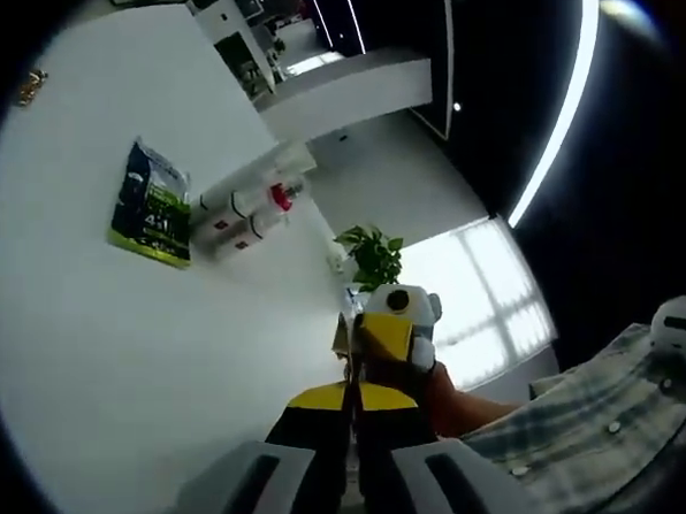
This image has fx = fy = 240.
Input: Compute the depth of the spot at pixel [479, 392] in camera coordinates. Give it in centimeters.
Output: 194.8 cm.
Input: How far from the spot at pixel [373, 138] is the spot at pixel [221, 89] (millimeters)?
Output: 3132 mm.
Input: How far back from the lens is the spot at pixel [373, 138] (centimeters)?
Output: 329.1 cm.
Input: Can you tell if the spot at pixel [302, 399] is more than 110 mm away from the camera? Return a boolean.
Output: False
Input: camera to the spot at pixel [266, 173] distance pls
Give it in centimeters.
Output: 26.9 cm.
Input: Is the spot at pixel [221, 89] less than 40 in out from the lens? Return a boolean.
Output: True
